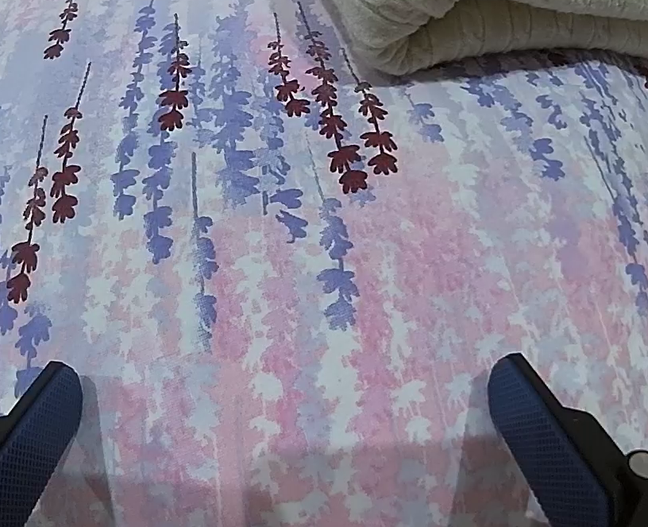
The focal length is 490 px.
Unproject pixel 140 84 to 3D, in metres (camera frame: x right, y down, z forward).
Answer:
(-0.061, -0.060, 0.149)

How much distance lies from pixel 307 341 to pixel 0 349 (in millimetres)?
82

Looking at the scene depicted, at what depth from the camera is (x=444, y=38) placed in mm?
147

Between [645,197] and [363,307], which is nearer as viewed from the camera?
[363,307]

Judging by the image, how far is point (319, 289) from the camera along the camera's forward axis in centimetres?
12.1

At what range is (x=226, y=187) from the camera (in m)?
0.132

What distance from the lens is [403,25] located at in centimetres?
13.6

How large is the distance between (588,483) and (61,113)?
174mm

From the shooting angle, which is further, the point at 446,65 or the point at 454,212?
the point at 446,65

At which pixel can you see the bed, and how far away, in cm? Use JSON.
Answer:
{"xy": [209, 226], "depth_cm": 12.7}

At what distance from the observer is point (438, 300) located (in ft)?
0.400

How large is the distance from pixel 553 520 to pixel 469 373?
0.045 metres

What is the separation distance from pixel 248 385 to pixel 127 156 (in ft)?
0.252

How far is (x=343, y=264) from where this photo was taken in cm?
12.4

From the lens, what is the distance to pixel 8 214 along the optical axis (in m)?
0.125

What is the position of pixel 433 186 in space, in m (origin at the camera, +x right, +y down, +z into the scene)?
(0.031, -0.021, 0.136)

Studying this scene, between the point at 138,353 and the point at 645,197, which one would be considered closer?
the point at 138,353

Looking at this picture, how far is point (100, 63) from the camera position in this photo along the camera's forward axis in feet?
0.501
